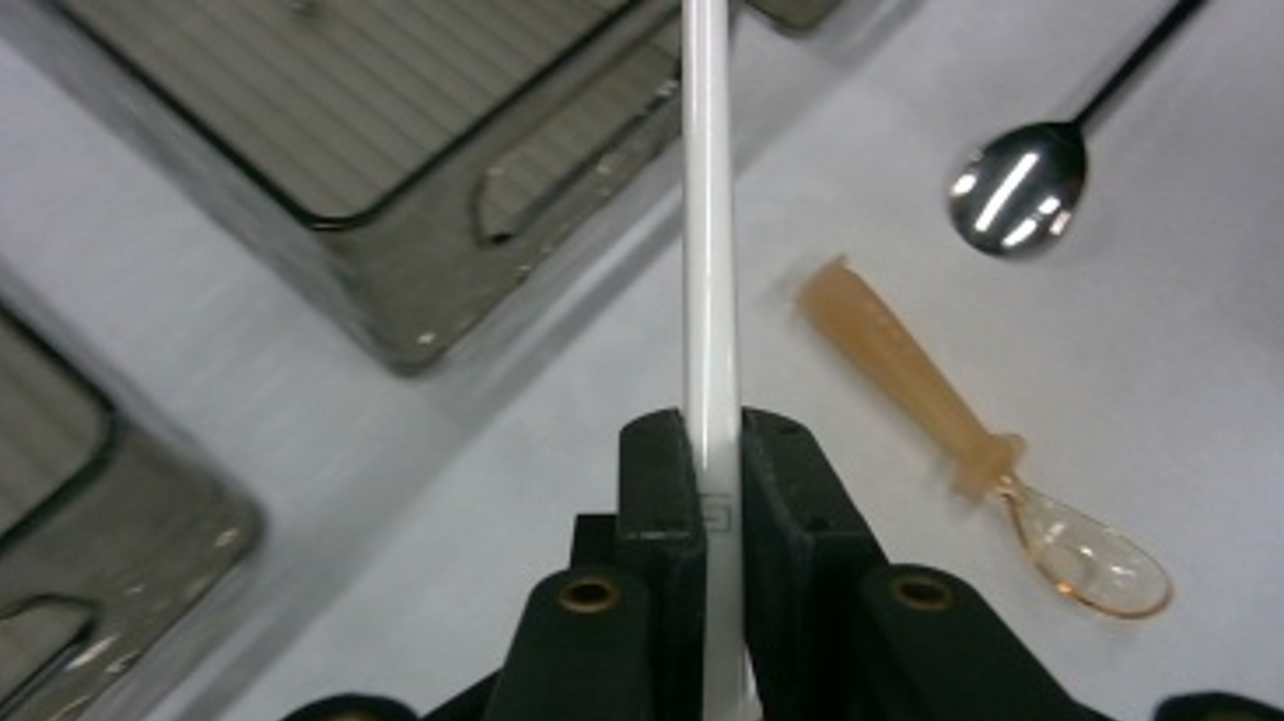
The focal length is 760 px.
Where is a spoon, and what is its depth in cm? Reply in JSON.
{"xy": [1103, 572], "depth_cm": 21.5}
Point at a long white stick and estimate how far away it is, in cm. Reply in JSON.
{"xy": [711, 369], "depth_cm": 8.8}
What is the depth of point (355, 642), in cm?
19.3
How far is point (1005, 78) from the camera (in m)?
0.28
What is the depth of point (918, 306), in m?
0.24
